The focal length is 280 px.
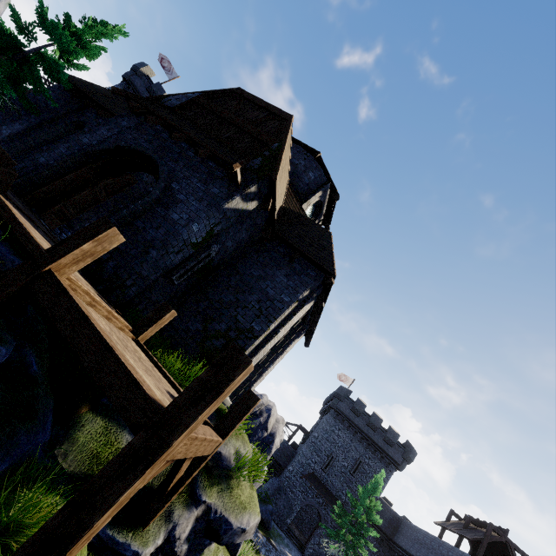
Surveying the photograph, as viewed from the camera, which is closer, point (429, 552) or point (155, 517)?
point (155, 517)

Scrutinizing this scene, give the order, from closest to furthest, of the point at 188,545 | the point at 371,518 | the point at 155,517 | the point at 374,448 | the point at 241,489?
the point at 155,517 < the point at 188,545 < the point at 241,489 < the point at 371,518 < the point at 374,448

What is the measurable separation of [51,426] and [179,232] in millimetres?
4967

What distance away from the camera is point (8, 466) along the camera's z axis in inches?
121

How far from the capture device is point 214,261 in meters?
10.0

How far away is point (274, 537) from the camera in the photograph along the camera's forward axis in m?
24.1

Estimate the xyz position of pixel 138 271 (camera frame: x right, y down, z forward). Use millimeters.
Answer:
(-3627, -169, 7230)

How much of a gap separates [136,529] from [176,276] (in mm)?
5959

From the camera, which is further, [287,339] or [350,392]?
[350,392]

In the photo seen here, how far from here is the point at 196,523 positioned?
5.66 meters

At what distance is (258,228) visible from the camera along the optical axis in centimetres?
1093

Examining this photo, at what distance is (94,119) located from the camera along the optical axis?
15.6 m

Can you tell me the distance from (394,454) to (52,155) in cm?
4271

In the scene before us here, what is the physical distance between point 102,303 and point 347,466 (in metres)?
38.9

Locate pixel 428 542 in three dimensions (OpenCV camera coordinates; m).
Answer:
(14.66, 25.72, 27.03)

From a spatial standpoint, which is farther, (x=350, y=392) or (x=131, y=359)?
(x=350, y=392)

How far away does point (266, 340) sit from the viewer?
9.83 m

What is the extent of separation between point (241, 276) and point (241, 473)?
611cm

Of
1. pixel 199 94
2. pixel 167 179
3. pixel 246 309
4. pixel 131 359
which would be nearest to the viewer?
pixel 131 359

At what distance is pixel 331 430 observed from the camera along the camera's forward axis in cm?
3641

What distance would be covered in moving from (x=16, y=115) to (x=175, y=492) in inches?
833

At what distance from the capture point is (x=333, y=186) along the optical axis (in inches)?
603

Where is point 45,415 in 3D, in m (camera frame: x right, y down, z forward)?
(-3.15, 1.87, 3.77)
